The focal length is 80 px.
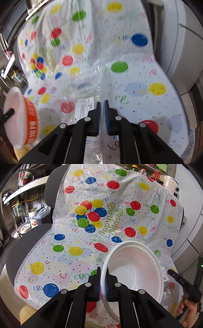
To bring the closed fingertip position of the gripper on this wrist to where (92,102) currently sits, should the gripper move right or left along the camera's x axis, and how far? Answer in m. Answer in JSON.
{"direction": "left", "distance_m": 0.022}

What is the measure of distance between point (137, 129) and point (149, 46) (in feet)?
0.817

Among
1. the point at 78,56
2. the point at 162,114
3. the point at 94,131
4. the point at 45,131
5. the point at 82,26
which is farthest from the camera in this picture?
the point at 78,56

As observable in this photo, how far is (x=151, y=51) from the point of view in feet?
0.670

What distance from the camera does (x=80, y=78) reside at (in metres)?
0.246

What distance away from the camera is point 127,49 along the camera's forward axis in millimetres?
219

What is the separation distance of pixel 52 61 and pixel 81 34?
17.0 cm

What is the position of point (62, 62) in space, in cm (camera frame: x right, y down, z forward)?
(-15.3, -9.1, 27.6)

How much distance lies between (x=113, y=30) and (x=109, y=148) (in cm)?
29.4

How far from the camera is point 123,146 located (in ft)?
0.140

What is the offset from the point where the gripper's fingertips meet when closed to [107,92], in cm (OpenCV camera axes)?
(1.2, -1.9, 5.8)

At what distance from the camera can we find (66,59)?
0.873 feet

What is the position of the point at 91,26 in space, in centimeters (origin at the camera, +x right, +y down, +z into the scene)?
(-3.1, -18.6, 19.3)

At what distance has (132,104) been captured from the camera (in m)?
0.148

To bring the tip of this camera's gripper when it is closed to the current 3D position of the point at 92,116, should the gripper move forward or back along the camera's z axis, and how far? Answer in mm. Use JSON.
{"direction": "back", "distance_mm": 45}

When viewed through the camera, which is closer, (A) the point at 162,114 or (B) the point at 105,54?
(A) the point at 162,114

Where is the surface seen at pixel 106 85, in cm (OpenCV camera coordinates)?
(1.3, 0.1, 20.2)

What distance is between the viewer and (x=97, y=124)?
0.074 metres

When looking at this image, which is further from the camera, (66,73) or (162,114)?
(66,73)

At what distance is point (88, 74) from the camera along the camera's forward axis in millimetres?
249

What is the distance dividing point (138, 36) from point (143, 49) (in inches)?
1.71

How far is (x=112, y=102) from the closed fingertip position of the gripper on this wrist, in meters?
0.042

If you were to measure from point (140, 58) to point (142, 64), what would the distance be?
0.082 ft

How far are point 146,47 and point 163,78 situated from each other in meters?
0.115

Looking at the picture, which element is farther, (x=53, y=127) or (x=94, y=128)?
(x=53, y=127)

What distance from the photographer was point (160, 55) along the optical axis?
14.87 inches

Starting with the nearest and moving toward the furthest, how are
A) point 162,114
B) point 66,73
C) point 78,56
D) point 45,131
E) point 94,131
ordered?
point 94,131 < point 162,114 < point 45,131 < point 78,56 < point 66,73
